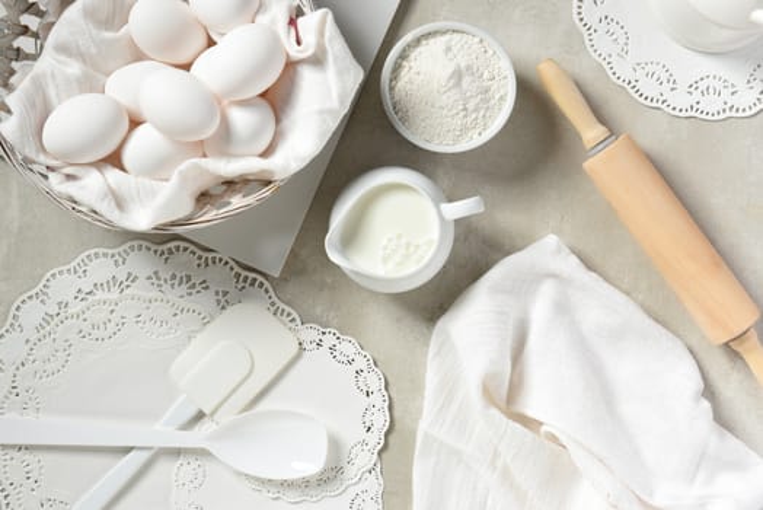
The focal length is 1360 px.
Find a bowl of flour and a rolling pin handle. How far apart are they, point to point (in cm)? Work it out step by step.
Bowl of flour: at (447, 86), depth: about 91.7 cm
Rolling pin handle: at (572, 104), depth: about 92.9 cm
Difference in the image plane: about 8.7 cm
Depth difference = 92.9 - 91.7 = 1.2 cm
Total distance = sqrt(difference in the image plane^2 + depth difference^2) = sqrt(8.7^2 + 1.2^2) = 8.8 cm
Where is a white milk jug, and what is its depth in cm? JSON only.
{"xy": [393, 229], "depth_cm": 91.3}
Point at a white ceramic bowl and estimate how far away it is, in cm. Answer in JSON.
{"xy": [446, 28], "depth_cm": 92.9}
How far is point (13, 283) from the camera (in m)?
0.973
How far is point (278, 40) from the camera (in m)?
0.868
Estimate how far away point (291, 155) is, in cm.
87.1
